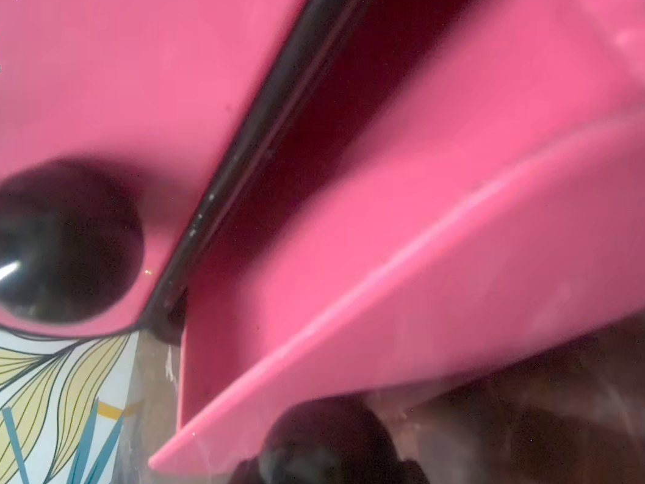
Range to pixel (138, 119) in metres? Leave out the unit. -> 0.078
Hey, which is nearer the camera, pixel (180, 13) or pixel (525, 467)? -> pixel (180, 13)
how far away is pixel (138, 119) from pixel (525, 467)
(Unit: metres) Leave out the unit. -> 0.104
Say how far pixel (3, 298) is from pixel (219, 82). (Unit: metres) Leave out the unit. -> 0.054
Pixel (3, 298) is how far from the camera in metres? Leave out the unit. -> 0.075
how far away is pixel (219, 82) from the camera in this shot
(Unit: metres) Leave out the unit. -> 0.075
